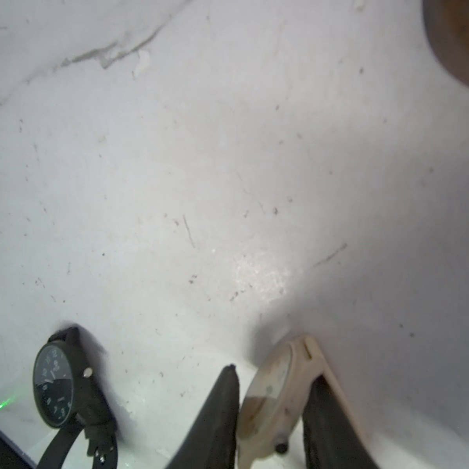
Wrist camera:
* **the black watch @ (70, 401) lateral offset from jaws:** Left by 0.10 metres
* **vertical TCP jog to the beige watch @ (294, 365) in wrist frame:** Up by 0.02 metres
* **Image up/down needed from the gripper axis for the black watch @ (70, 401):** Down
* **TCP approach offset of the black watch @ (70, 401):** 0.02 metres
